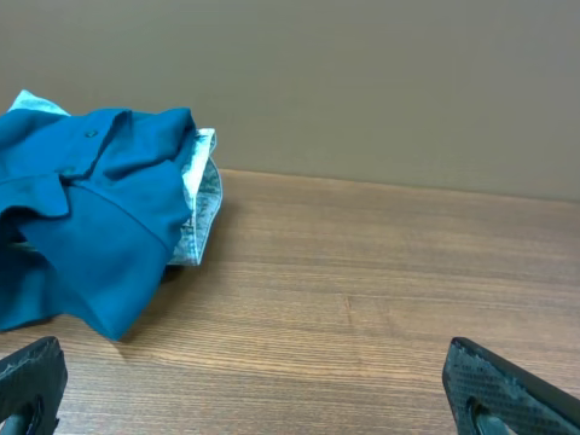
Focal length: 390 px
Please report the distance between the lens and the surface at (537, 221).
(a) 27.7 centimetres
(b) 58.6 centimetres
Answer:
b
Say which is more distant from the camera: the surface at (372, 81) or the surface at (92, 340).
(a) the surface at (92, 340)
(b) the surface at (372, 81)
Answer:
b
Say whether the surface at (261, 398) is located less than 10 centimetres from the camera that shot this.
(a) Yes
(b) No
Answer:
b
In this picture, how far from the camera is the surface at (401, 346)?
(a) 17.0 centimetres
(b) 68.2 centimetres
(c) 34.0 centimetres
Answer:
c
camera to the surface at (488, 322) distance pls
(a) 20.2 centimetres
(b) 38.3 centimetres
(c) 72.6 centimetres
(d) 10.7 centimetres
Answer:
b
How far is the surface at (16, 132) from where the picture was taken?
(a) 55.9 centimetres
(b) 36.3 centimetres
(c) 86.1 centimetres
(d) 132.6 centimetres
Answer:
b
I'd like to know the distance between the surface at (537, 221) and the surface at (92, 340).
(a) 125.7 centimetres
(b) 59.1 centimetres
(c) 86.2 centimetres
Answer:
b
